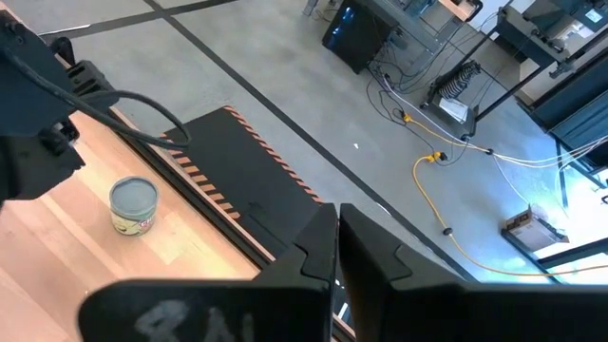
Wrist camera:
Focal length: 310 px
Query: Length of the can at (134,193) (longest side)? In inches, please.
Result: 3.7
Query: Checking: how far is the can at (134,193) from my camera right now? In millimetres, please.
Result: 449
